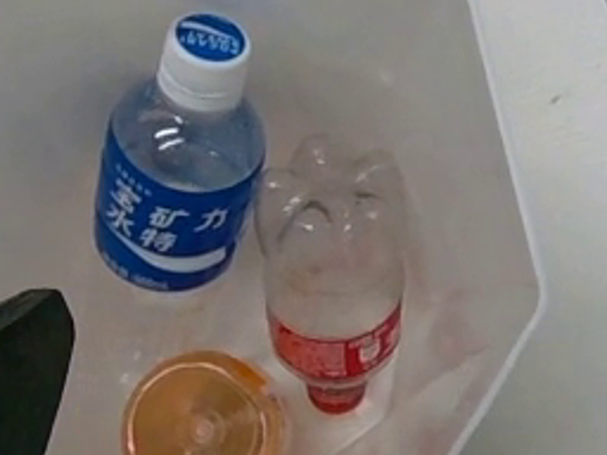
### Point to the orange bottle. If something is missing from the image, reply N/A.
<202, 432>

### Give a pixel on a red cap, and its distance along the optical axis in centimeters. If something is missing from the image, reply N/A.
<337, 399>, 46 cm

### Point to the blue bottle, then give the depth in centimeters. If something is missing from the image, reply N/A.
<179, 171>, 33 cm

